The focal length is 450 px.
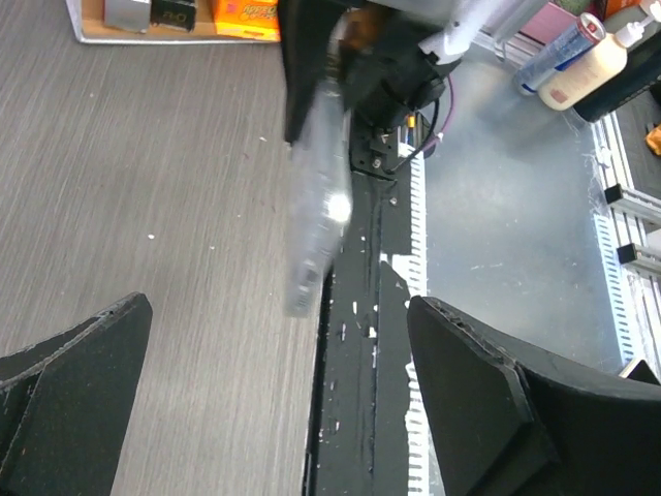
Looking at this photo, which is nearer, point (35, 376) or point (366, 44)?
point (35, 376)

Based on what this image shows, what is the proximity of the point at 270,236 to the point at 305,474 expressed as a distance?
0.804 ft

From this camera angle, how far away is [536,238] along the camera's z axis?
686 millimetres

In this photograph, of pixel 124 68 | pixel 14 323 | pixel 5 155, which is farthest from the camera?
pixel 124 68

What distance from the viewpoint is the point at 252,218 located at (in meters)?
0.494

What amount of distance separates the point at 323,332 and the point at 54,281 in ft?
0.887

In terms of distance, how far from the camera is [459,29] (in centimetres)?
46.1

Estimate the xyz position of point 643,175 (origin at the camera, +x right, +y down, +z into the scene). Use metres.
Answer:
(1.643, -0.384, 2.472)

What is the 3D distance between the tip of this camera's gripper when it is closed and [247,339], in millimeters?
310

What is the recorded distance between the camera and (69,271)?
0.390 m

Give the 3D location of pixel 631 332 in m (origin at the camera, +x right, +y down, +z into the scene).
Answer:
(0.446, 0.125, 0.697)

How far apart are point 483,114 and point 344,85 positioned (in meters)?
0.592

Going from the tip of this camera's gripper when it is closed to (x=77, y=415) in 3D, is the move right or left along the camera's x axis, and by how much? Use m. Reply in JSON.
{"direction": "left", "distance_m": 0.039}

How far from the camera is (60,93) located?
0.446 m

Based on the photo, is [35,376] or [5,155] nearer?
[35,376]

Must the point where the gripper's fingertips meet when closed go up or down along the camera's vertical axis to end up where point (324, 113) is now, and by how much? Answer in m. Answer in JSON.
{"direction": "up", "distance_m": 0.079}

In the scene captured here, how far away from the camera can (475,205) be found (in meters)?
0.656

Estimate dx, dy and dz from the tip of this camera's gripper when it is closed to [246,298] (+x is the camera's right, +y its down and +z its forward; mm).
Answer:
(-72, 33, 309)

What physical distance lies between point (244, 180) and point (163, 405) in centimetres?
25.5

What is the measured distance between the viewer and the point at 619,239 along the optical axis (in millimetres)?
772

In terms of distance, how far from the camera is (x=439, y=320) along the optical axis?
0.123m

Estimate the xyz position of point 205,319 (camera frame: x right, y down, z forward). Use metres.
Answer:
(-0.124, 0.071, 0.430)

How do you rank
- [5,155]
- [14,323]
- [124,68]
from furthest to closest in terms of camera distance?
[124,68], [5,155], [14,323]

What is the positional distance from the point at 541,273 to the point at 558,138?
0.941ft

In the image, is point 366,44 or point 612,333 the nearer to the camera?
point 366,44

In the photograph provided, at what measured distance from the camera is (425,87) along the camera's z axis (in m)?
0.514

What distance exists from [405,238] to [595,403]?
0.516m
